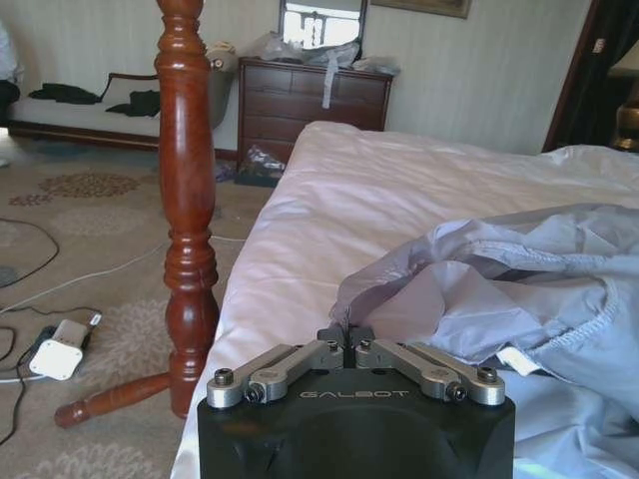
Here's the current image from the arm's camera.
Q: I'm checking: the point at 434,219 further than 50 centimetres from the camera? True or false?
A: True.
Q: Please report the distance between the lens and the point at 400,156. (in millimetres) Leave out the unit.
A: 1244
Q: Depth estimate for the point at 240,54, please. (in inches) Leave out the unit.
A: 121.4
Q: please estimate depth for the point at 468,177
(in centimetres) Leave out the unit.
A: 105.0
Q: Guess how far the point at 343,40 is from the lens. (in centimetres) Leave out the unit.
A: 330.0
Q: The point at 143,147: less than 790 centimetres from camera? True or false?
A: True.
